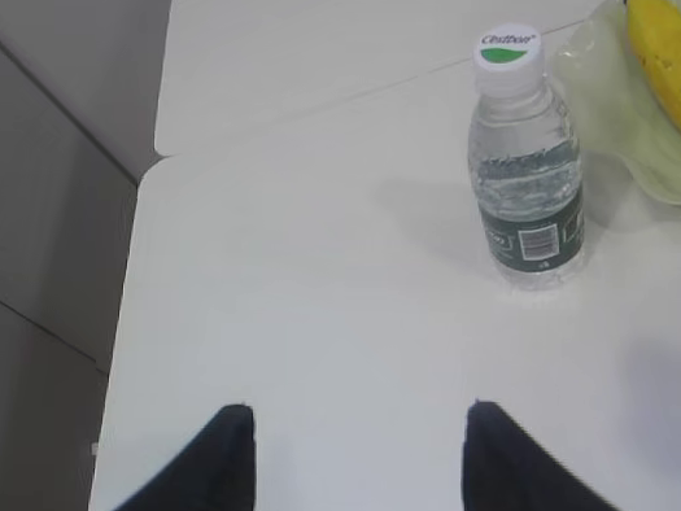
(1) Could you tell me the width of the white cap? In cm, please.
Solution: It measures about 3.0 cm.
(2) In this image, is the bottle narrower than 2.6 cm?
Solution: no
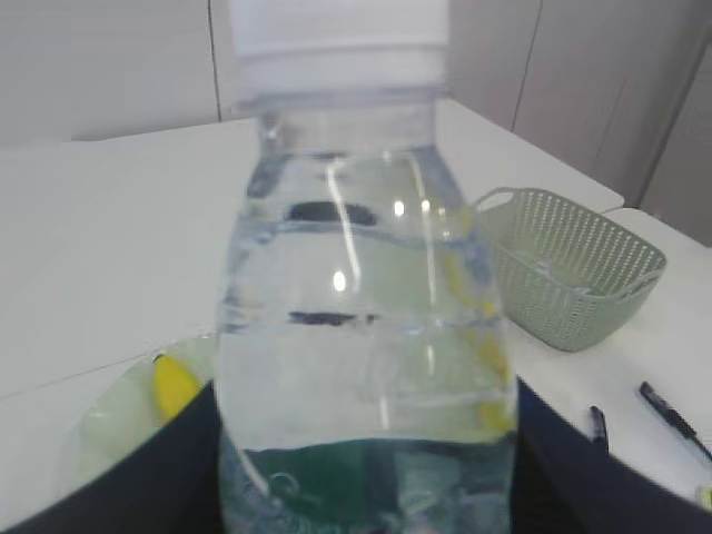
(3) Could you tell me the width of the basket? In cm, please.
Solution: It measures about 20.6 cm.
